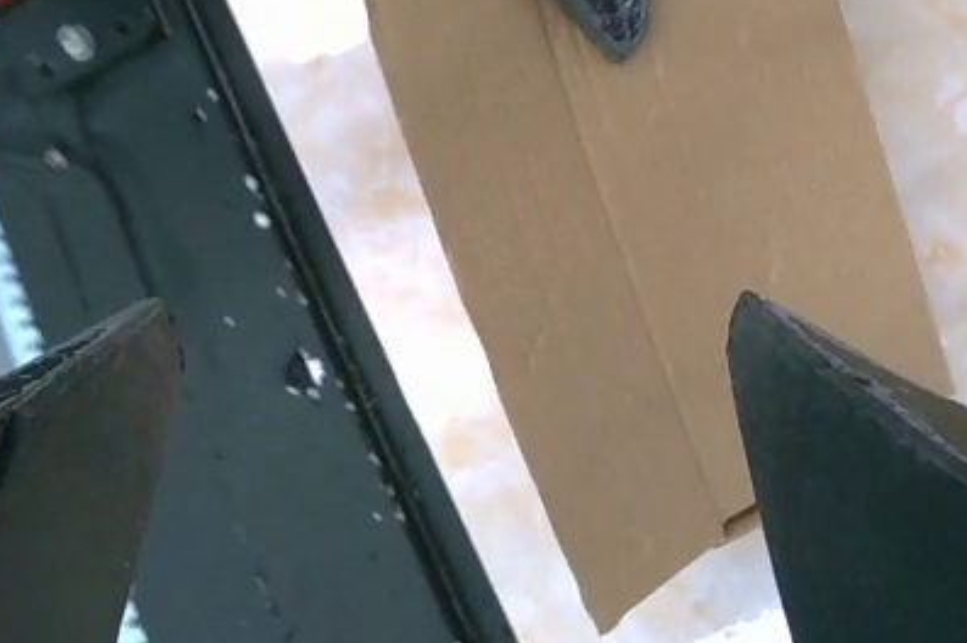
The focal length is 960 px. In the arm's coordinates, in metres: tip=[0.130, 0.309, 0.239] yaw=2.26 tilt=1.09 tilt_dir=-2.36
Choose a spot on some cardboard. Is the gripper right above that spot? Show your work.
Cardboard: at (612, 203)
Where the gripper would land: (534, 351)
Error right in the picture ≈ 0.022 m
Error up in the picture ≈ 0.041 m
Picture right, in the arm's axes = (cos(yaw), sin(yaw)) = (cos(2.26), sin(2.26)) = (-0.636, 0.772)
Picture up, in the arm's axes = (-sin(yaw), cos(yaw)) = (-0.772, -0.636)
Move = error right · picture right + error up · picture up = 0.022 · (-0.636, 0.772) + 0.041 · (-0.772, -0.636) = (-0.046, -0.009) m
Target = tip + move = (0.130, 0.309) + (-0.046, -0.009) = (0.084, 0.300) m
Distance to move = √((-0.046)² + (-0.009)²) = 0.047 m
Lined up (within 0.02 m)? 0.047 ≥ 0.02, so no
